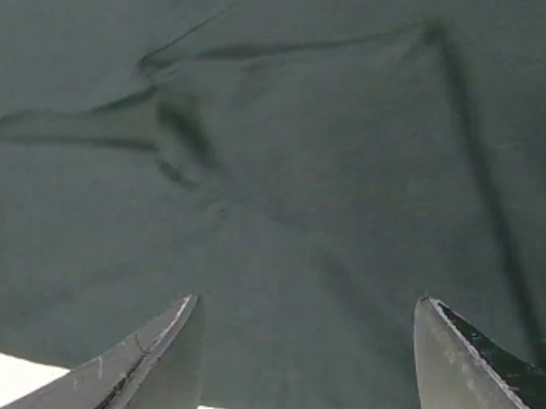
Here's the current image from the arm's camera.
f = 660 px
From where the picture was taken, the spot at x=112, y=79 is about 11.6 in away.
The real-world distance between the spot at x=501, y=196 and the spot at x=7, y=338 is approximately 11.9 in.
The camera is separated from the spot at x=167, y=64 by 10.8 in.
Of the two, the spot at x=461, y=144 and the spot at x=7, y=338, the one nearest the camera is the spot at x=461, y=144.
distance from the spot at x=112, y=79 to the spot at x=167, y=64 is roughly 1.3 in
